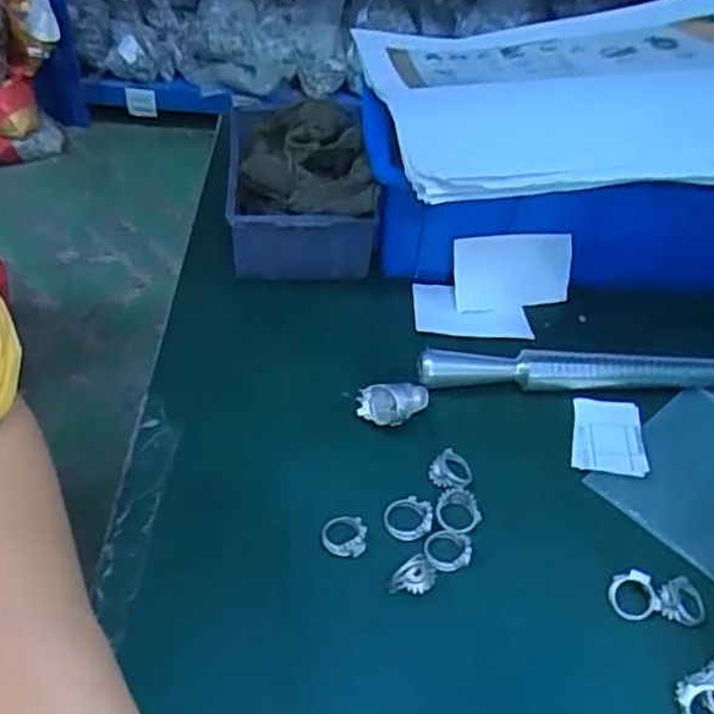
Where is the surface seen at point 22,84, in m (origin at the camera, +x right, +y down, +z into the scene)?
(-0.977, -0.794, 2.120)

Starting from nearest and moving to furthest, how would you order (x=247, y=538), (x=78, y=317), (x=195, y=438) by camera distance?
(x=247, y=538) → (x=195, y=438) → (x=78, y=317)

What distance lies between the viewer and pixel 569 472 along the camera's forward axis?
389 millimetres

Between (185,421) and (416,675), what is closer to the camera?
(416,675)

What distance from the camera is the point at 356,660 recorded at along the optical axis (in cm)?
31.8

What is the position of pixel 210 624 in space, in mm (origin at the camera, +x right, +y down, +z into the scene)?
(-67, 122, 325)

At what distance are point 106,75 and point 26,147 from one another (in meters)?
0.32

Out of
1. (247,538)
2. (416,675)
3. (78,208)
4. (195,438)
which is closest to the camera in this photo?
(416,675)

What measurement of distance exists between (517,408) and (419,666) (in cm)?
16.2

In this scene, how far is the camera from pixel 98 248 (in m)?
1.71

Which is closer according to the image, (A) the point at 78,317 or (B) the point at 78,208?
(A) the point at 78,317

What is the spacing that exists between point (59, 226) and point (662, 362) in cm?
174.3

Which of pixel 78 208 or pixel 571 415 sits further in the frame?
pixel 78 208

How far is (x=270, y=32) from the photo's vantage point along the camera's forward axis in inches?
78.60

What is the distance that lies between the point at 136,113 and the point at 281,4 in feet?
1.88

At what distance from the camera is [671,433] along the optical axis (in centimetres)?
41.6

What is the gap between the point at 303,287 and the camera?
1.595 ft

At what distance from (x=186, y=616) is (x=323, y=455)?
108 mm

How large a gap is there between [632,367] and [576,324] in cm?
6.0

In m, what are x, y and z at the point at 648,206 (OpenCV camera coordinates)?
(0.172, -0.089, 0.444)

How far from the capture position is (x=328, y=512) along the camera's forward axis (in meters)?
0.36

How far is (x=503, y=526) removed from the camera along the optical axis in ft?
1.19

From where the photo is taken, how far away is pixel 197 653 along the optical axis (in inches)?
12.43
